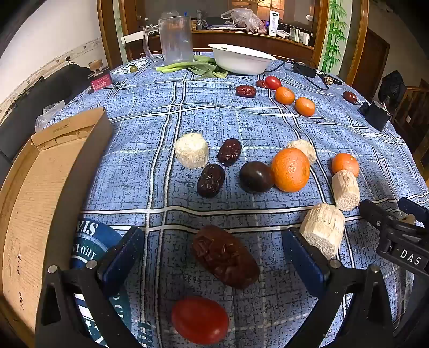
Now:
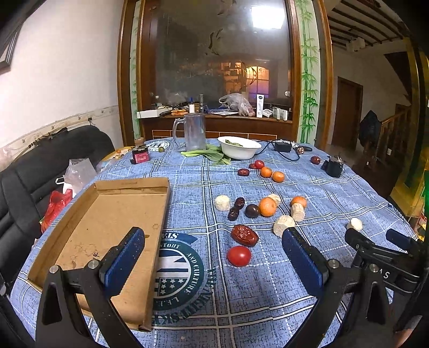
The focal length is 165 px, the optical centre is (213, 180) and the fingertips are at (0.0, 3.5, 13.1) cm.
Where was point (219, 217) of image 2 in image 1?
[178, 187]
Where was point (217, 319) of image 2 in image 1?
out of view
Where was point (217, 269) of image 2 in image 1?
[153, 331]
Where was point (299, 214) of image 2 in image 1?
[352, 198]
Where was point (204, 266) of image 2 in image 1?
[132, 311]
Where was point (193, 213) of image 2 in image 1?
[132, 174]
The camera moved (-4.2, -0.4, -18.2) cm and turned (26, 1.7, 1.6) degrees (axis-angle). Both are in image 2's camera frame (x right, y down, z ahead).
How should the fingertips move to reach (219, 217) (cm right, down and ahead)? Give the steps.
Same point in image 1: (178, 187)
Lens distortion: small
Corrected for the turn = (178, 187) rotated by (-26, -1.7, -1.6) degrees = (169, 271)
Shift in y = 271 − 217 = 54 px
Pixels from centre = 271 − 180 = 91 px
Depth = (focal length × move down − pixels from centre × move ahead) / shift = (165 × (-0.4) − 91 × (-18.2)) / 54 = (-66 − (-1656.2)) / 54 = 1590.2 / 54 = 29.4 cm
Right of the camera = (x − centre x) × depth / focal length = (219 − 213) × 29.4 / 165 = 1.1 cm
Down from the camera = (y − centre y) × depth / focal length = (217 − 180) × 29.4 / 165 = 6.6 cm
From the fingertips = (right, down, depth) − fingertips = (1.1, 6.6, 29.4) − (0.0, 3.5, 13.1) = (1.1, 3.1, 16.3) cm
Would the fingertips close on that exact spot? no
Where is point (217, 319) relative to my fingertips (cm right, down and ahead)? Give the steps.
Same point in image 1: out of view, so can't triangulate
Estimated depth ≈ 13.5 cm
Right of the camera ≈ 0.4 cm
Down from the camera ≈ 15.5 cm
From the fingertips = (right, down, depth) − fingertips = (0.4, 15.5, 13.5) − (0.0, 3.5, 13.1) = (0.4, 12.0, 0.4) cm
Would the fingertips close on that exact spot? no
